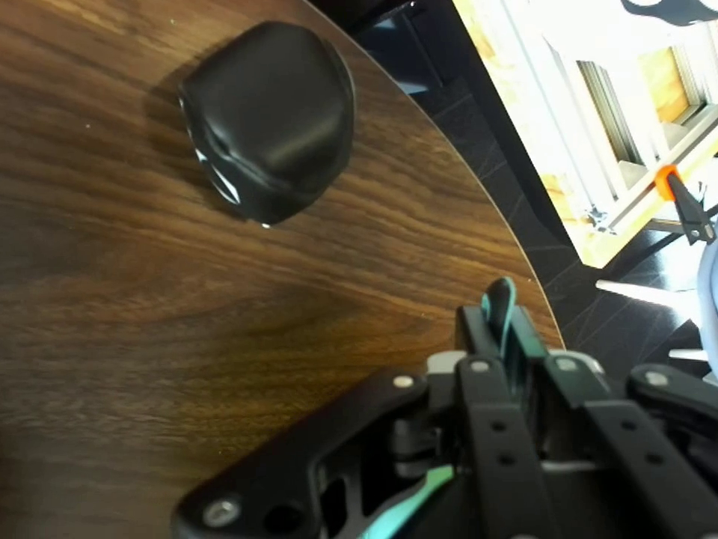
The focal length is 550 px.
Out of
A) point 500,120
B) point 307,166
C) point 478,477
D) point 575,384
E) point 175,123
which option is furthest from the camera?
point 500,120

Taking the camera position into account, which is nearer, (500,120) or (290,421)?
(290,421)

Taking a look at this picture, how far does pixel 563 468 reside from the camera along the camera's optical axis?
0.09 metres

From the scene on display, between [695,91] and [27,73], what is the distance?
0.67m

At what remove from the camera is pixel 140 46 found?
0.614 feet

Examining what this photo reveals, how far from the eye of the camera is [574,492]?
0.09 metres

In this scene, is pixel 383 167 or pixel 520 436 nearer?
pixel 520 436

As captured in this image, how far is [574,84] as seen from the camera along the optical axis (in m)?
0.53

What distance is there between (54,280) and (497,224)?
184 mm

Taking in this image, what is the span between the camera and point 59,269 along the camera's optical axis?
0.19m

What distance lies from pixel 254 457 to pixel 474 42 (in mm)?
541

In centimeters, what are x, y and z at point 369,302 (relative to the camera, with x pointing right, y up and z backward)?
(0.5, -1.4, -24.1)

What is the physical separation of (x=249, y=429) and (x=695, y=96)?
0.64 m

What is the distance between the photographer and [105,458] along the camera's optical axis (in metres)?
0.21

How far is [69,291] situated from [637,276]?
6.394 feet

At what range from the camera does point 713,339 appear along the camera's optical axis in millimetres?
1575

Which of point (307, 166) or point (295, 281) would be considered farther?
point (295, 281)

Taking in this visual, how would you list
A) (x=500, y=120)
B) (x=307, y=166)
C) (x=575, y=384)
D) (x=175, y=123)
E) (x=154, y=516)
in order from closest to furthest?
(x=575, y=384), (x=307, y=166), (x=175, y=123), (x=154, y=516), (x=500, y=120)

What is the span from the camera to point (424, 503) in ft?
0.29

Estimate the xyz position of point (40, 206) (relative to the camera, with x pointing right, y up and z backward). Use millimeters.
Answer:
(-103, 21, -186)

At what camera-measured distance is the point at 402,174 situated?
0.23 metres

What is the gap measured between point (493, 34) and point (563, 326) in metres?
1.43

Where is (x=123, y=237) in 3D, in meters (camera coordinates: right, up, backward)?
(-0.082, 0.011, -0.198)
